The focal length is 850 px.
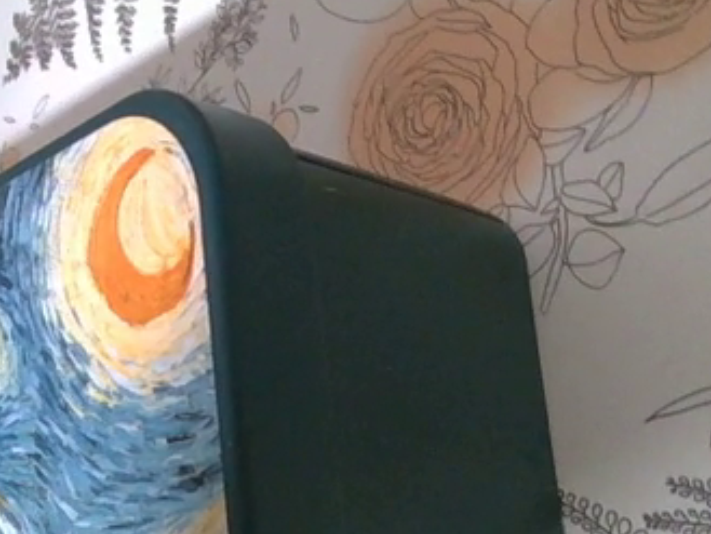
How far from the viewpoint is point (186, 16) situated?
210 mm

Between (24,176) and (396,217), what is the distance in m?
0.051

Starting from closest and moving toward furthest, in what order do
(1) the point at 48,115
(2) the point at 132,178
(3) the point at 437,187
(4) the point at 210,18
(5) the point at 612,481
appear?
(2) the point at 132,178 < (5) the point at 612,481 < (3) the point at 437,187 < (4) the point at 210,18 < (1) the point at 48,115

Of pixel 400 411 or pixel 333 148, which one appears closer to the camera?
pixel 400 411

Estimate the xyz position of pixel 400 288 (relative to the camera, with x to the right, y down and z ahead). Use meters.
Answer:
(0.006, 0.003, 0.114)

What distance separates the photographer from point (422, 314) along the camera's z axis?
116mm

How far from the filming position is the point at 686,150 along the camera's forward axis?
0.135 metres

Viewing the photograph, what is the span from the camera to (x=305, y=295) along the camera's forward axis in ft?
0.311

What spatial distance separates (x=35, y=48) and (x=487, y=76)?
6.22 inches

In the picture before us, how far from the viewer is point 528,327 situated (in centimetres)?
14.3

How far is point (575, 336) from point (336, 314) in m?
0.056

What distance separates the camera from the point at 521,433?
13.3 centimetres

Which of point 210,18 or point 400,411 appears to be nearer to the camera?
point 400,411

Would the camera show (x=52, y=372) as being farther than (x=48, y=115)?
No

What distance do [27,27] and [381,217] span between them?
0.626 ft

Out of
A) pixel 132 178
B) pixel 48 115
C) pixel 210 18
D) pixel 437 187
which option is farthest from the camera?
pixel 48 115

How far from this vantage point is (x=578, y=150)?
0.145 m

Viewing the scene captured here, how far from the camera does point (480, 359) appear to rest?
0.127 m

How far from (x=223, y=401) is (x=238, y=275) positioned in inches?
0.52

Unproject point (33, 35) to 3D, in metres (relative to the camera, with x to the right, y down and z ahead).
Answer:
(-0.099, -0.071, 0.255)

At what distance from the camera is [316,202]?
0.103 metres

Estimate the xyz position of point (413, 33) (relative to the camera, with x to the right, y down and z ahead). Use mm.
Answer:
(11, -44, 168)
